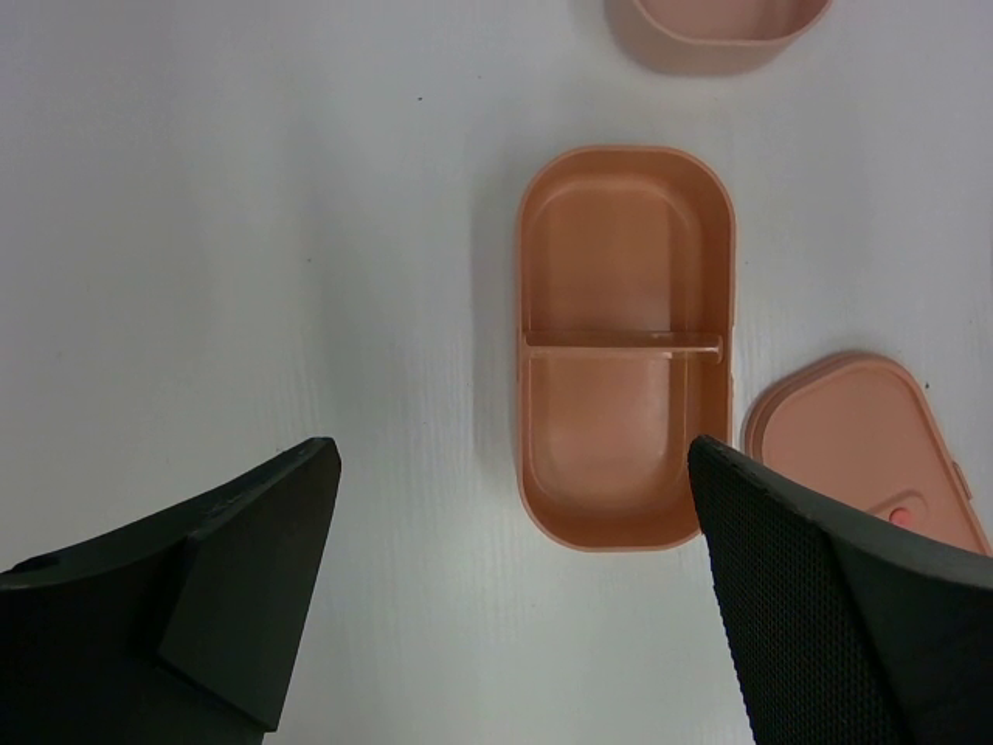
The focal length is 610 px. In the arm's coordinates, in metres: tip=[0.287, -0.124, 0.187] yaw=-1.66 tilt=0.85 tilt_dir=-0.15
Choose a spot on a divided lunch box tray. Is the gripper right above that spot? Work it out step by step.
Divided lunch box tray: at (626, 228)
Going straight down, the gripper lands at: (490, 402)
Gap right in the image: about 0.069 m
Gap up in the image: about 0.091 m
Image right, in the arm's axes = (cos(yaw), sin(yaw)) = (cos(-1.66), sin(-1.66)) = (-0.089, -0.996)
Image up, in the arm's axes = (-sin(yaw), cos(yaw)) = (0.996, -0.089)
Move = gap right * image right + gap up * image up = 0.069 * (-0.089, -0.996) + 0.091 * (0.996, -0.089) = (0.084, -0.077) m
Goal = tip + move = (0.287, -0.124) + (0.084, -0.077) = (0.371, -0.201) m
Distance to move = sqrt(0.084^2 + (-0.077)^2) = 0.114 m
Lined up (within 0.02 m)? 0.114 >= 0.02, so no
